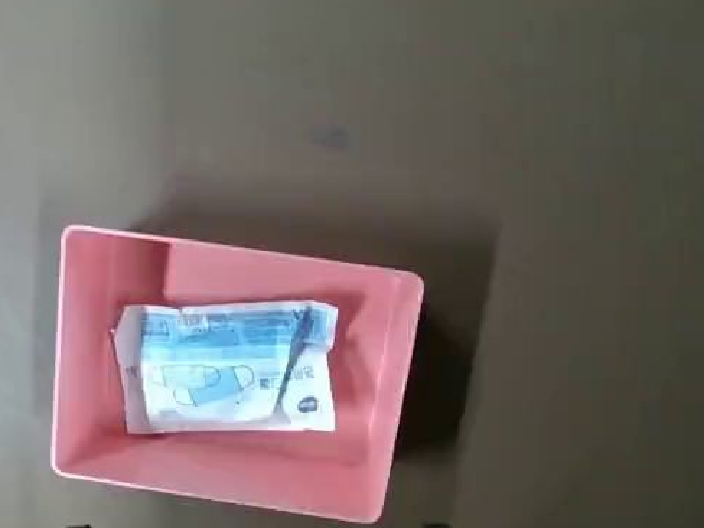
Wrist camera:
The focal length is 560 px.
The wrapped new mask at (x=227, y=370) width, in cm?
13.8 cm

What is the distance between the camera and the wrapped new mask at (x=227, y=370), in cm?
58.4 cm

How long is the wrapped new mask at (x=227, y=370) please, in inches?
8.8 in

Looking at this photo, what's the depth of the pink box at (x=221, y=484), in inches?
21.8 in

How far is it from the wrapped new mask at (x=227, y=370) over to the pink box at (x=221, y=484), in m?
0.115 m

